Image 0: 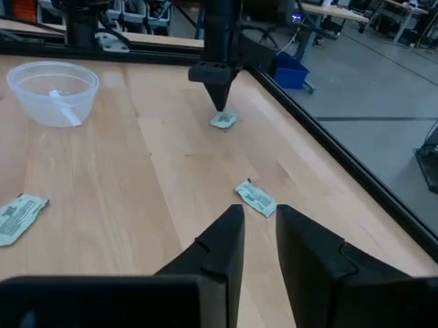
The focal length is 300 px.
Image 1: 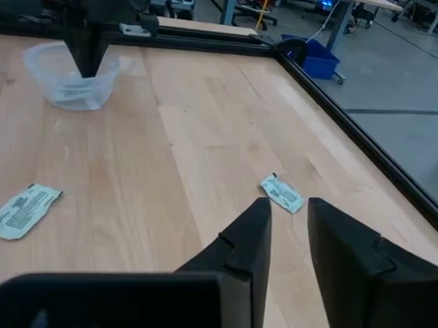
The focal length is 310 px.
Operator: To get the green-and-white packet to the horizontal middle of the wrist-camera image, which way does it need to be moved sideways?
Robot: Right.
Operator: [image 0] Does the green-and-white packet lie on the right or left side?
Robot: Left.
